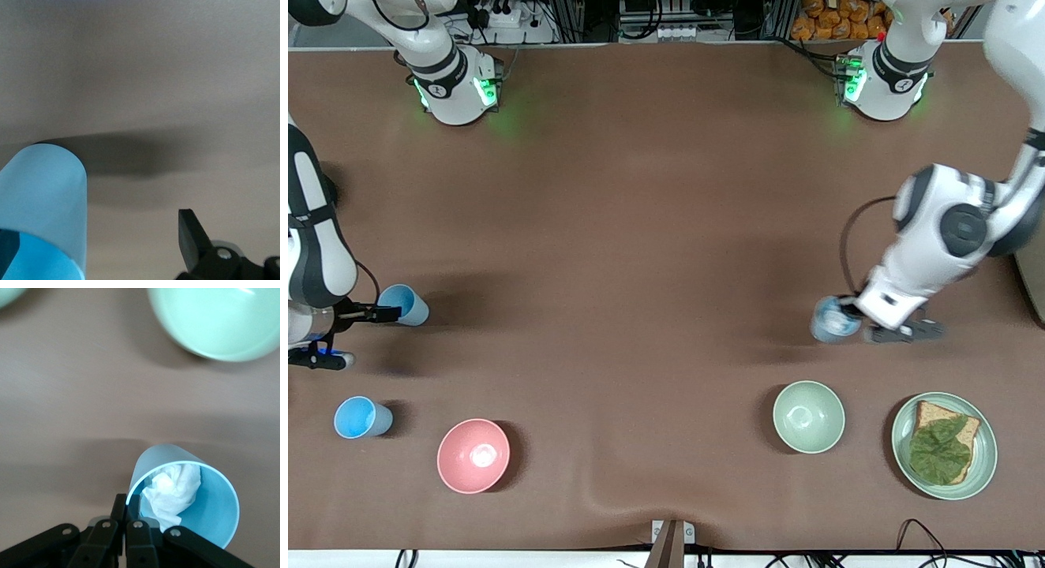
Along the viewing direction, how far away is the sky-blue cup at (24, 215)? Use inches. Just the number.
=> 5.1
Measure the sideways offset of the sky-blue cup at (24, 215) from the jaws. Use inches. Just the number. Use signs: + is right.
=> -1.3
